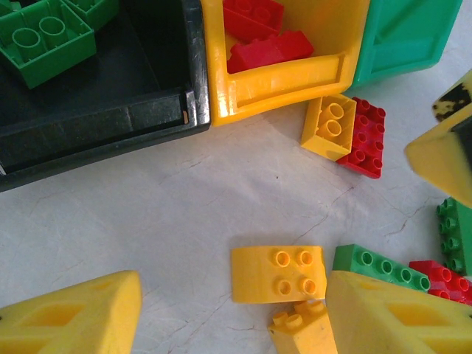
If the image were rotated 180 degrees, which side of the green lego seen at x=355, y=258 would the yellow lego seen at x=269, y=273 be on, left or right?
right

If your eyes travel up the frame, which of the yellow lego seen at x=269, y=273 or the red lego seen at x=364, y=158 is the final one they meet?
the red lego

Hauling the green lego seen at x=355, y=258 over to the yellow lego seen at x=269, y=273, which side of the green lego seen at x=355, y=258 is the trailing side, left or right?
right

